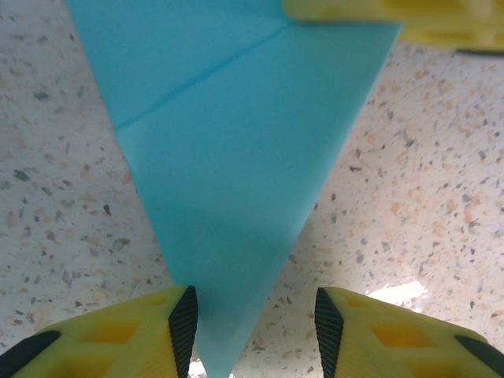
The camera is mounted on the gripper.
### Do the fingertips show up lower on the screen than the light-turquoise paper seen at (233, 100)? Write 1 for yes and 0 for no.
1.

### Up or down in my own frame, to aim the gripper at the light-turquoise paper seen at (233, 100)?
It's up.

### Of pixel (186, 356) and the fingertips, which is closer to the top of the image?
The fingertips are closer to the top edge than pixel (186, 356).

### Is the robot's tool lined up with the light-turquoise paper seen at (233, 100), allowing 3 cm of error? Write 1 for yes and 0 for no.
0

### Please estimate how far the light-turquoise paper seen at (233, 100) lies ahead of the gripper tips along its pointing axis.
About 3.6 cm, forward only.

